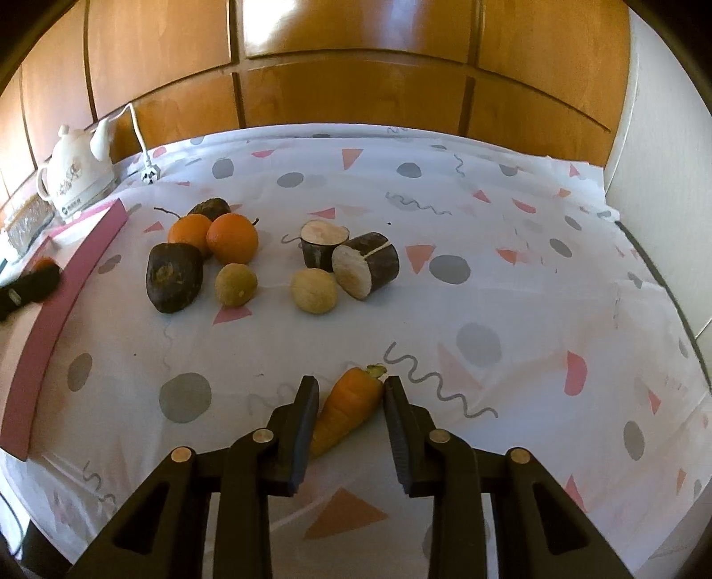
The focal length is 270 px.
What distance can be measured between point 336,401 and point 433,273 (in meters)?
0.118

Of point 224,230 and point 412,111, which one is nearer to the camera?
point 224,230

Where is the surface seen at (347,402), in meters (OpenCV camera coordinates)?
(-0.001, 0.039, 0.110)

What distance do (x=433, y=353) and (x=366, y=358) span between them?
3.7 cm

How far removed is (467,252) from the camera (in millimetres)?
205

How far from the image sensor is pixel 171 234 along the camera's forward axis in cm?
17.2

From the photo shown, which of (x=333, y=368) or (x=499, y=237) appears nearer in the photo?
(x=333, y=368)

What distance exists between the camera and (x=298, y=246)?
20.5 centimetres

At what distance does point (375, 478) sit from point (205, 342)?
117 millimetres

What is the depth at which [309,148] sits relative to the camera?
28.5 cm

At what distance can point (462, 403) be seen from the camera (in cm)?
12.4

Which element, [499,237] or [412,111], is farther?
[412,111]

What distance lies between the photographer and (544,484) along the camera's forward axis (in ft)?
0.162

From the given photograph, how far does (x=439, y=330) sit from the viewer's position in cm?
15.5

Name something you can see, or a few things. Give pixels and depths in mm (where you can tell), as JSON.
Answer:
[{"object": "silver box", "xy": [22, 222]}, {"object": "orange carrot", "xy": [347, 409], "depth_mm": 109}, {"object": "dark fruit", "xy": [174, 276], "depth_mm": 148}, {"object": "patterned cloth", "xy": [489, 267], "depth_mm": 195}]

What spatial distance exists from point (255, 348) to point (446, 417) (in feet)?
0.347

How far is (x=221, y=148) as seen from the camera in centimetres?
37.1

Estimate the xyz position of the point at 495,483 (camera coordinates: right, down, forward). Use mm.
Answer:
(44, 52, 62)
